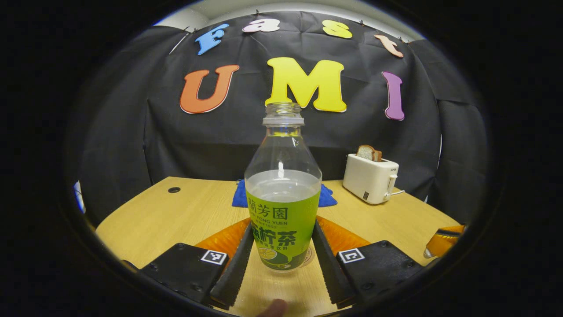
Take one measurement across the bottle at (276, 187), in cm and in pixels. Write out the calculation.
Actual size: about 5.2 cm
Edges: (245, 187), (320, 187)
Size in the image = 320 - 245 = 75 px
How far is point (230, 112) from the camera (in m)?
0.496
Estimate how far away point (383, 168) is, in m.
0.341
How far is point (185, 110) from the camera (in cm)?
47.6
